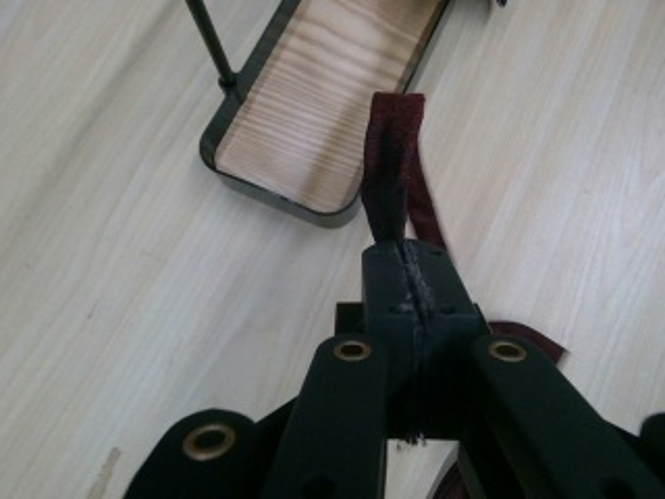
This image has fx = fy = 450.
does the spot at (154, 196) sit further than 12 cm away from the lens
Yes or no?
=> yes
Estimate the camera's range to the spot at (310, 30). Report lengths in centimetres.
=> 30.3 cm
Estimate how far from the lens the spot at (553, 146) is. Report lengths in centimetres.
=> 28.1 cm
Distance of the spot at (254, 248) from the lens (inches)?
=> 11.0 in
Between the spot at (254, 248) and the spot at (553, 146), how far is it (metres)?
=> 0.201 m
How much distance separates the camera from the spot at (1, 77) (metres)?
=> 0.322 m
